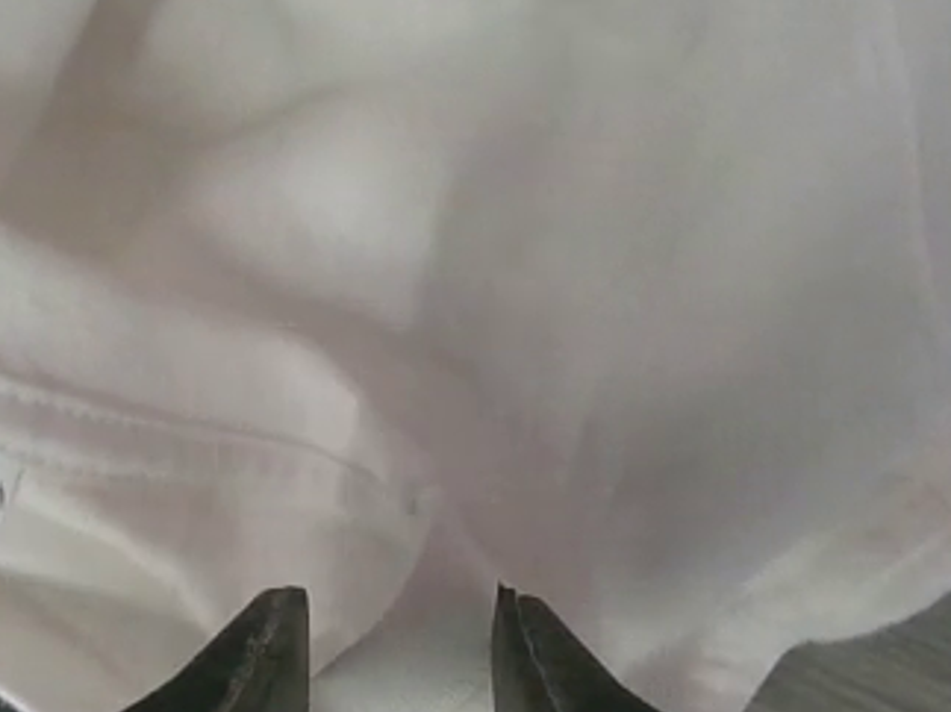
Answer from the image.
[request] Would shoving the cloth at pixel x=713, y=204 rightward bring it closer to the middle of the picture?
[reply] no
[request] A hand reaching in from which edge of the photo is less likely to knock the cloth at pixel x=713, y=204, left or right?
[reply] left
